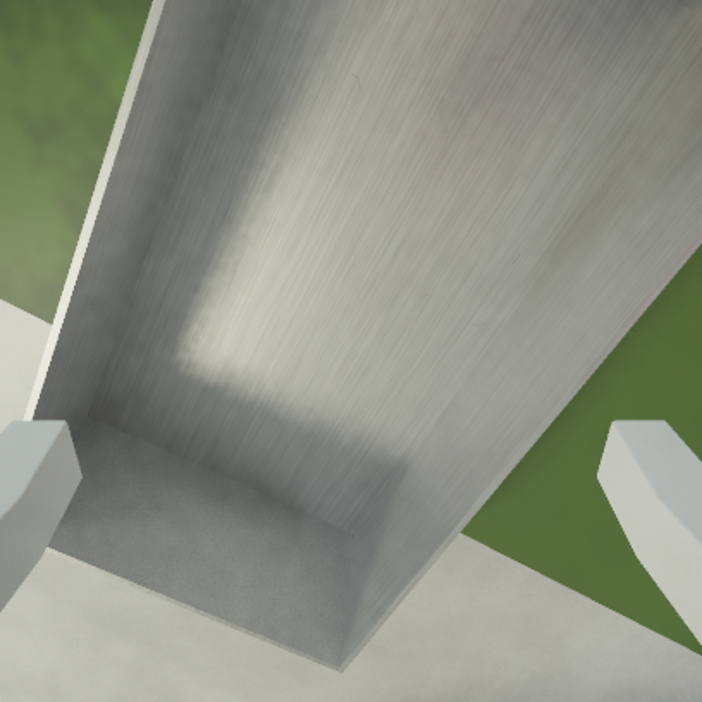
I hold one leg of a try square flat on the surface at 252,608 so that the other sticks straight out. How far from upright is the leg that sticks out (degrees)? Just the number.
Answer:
90
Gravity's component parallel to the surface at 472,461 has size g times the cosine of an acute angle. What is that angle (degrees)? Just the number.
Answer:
0
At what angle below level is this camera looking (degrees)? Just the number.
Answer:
59
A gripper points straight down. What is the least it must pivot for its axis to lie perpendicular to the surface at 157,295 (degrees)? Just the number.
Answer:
0
